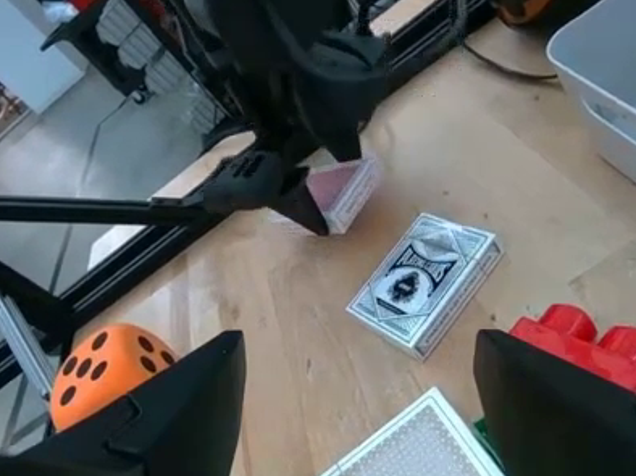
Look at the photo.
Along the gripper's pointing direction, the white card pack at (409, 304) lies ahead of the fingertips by 8.1 inches.
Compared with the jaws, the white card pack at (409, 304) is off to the right.
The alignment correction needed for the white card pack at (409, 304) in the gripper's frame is 2.1 inches to the right and 3.4 inches down.
